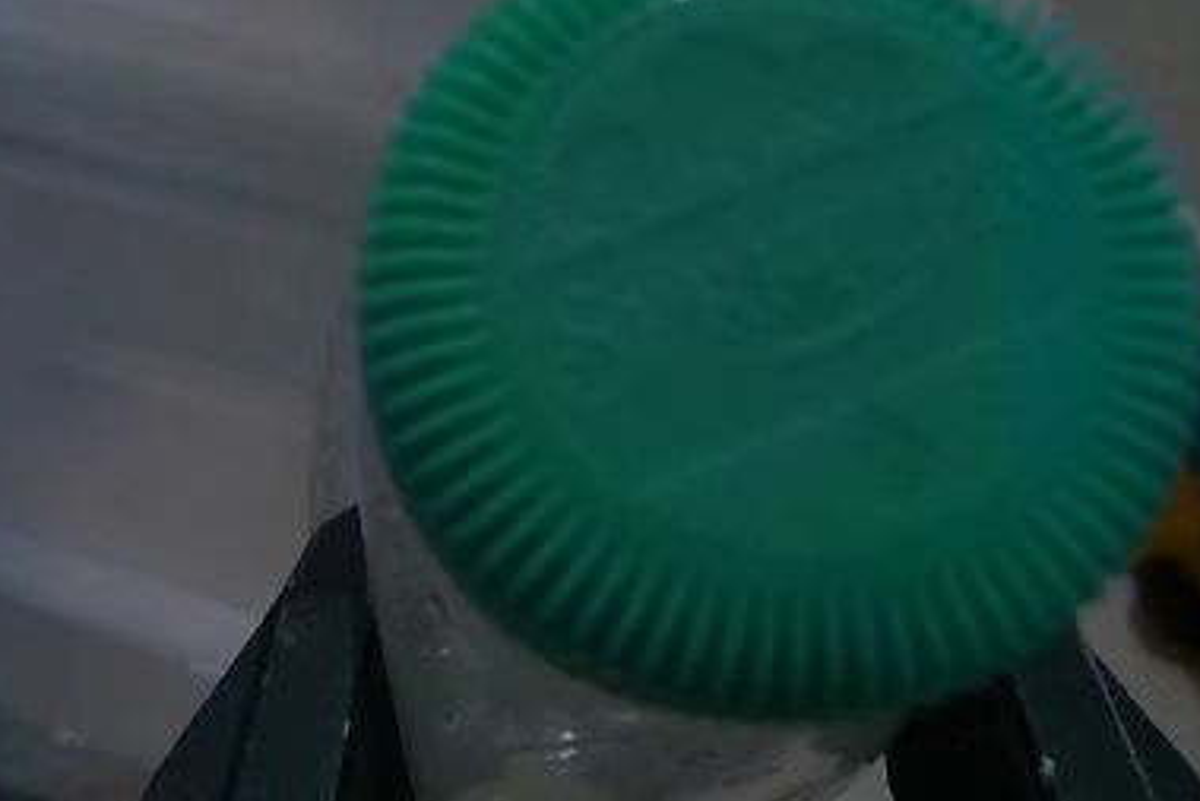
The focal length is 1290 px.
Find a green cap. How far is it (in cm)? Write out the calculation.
Position in the image: (789, 296)
Edge pixels: (478, 25), (1069, 616)
Size in pixels = sqrt((1069 - 478)**2 + (616 - 25)**2) = 836 px
Physical size ~ 4.0 cm
Depth = focal length * physical size / size in pixels = 1290 * 4.0 / 836 = 6.2 cm
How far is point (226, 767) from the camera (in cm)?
7.3
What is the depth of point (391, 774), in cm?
8.1
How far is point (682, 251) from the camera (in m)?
0.063
